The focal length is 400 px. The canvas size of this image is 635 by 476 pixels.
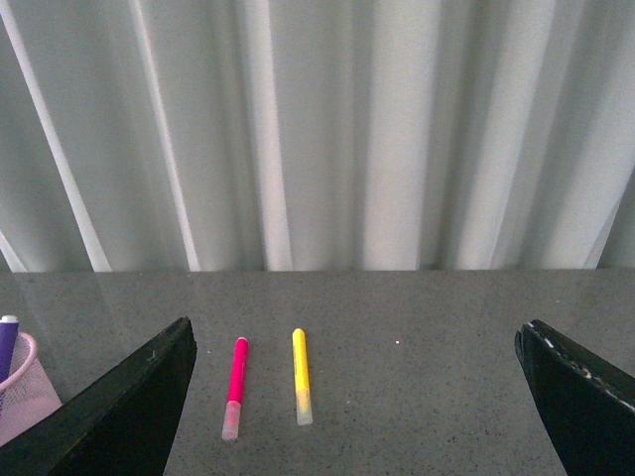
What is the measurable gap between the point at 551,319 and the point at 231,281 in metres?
0.469

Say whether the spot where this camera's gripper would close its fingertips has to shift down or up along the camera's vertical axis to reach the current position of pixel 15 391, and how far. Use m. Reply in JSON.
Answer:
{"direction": "down", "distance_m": 0.103}

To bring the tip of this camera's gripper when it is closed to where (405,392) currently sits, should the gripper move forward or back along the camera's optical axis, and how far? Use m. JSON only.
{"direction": "forward", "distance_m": 0.334}

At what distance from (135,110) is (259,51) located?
0.216 meters

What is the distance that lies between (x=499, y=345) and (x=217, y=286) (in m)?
0.411

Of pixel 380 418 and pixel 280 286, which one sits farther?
pixel 280 286

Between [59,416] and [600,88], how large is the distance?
66.2cm

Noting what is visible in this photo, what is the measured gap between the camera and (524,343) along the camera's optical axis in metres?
0.097

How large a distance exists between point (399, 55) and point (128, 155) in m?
0.418

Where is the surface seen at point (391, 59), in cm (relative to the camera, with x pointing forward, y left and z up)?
(49.1, -9.2, 22.8)

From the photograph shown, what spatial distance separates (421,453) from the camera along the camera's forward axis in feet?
1.224

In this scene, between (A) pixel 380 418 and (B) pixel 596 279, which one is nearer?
(A) pixel 380 418

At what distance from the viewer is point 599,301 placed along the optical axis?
0.568 m

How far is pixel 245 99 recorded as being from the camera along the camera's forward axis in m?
0.541

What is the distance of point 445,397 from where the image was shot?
16.85 inches

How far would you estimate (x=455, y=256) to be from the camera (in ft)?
2.157

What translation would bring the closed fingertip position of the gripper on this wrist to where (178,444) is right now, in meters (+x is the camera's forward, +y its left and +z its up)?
(0.284, 0.145, -0.176)

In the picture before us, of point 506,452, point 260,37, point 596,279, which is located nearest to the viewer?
point 506,452

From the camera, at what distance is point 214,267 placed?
672mm

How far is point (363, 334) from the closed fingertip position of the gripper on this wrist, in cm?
43.0

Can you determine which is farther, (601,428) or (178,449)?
(178,449)

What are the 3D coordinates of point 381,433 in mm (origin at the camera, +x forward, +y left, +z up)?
(392, -63, -191)

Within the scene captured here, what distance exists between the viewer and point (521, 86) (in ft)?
1.596

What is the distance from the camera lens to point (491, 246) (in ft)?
2.023

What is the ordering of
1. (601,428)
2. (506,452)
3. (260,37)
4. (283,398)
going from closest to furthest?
(601,428) < (506,452) < (283,398) < (260,37)

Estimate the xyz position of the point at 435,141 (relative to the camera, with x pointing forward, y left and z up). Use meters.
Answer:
(0.563, -0.167, 0.145)

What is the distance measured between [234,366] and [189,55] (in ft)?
1.288
